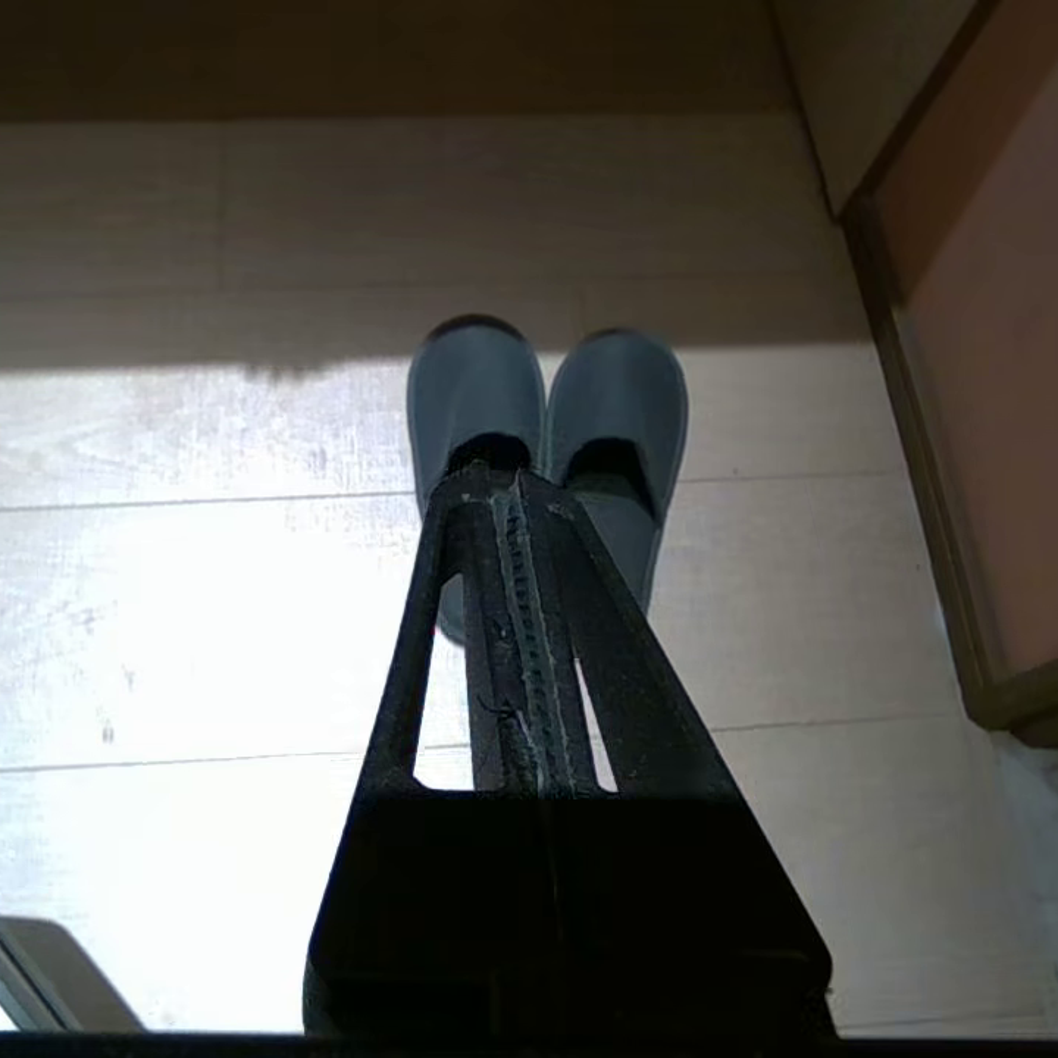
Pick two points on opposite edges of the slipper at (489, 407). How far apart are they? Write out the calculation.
Physical size ≈ 10.7 cm
Endpoints: (407, 418), (542, 401)
Apparent size = sqrt((542 - 407)^2 + (418 - 401)^2) = 136 px
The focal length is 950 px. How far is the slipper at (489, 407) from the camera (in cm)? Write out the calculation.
Depth = focal length * physical size / apparent size = 950 * 10.7 / 136 = 74.7 cm
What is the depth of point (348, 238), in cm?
83.3
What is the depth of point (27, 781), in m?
0.648
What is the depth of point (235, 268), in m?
0.815
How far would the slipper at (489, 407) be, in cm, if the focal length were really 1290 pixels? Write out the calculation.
Depth = focal length * physical size / apparent size = 1290 * 10.7 / 136 = 101.5 cm
